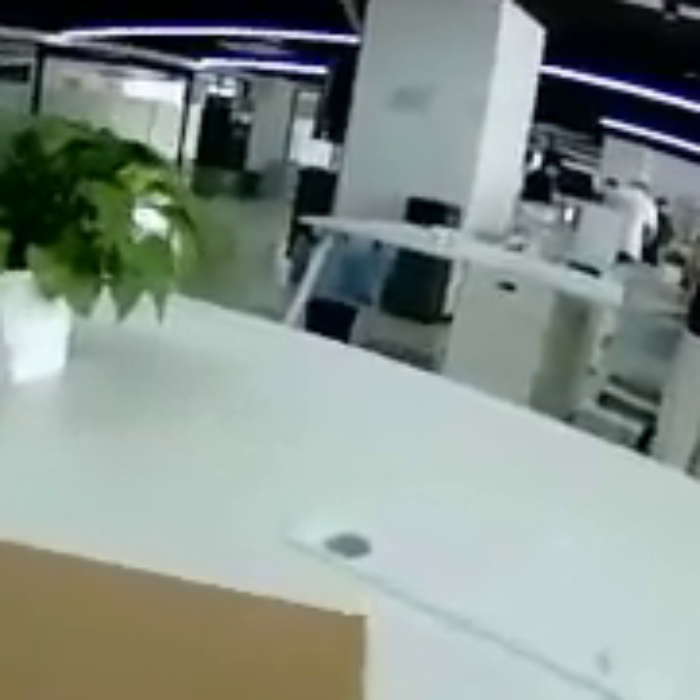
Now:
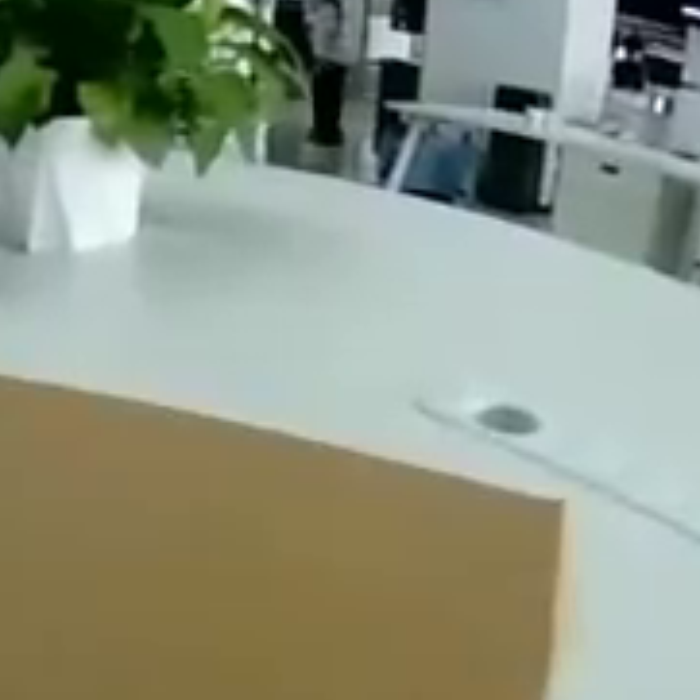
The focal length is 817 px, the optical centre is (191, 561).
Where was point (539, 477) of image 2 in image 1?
[363, 594]
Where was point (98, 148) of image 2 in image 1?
[39, 299]
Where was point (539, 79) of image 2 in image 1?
[450, 192]
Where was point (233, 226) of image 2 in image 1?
[147, 359]
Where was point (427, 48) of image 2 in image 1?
[345, 157]
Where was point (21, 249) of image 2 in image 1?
out of view
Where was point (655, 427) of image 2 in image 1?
[474, 551]
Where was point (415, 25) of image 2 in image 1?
[337, 134]
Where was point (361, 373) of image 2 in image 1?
[240, 507]
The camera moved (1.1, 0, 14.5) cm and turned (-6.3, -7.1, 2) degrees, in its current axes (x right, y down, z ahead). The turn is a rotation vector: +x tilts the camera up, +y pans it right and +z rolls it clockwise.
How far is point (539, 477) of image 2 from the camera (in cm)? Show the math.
Same point in image 1: (363, 594)
Lens distortion: too large to triangulate
Depth by eye ~ 39.0 cm
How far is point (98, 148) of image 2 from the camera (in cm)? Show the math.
Same point in image 1: (39, 299)
Lens distortion: too large to triangulate
Depth by eye ~ 64.3 cm
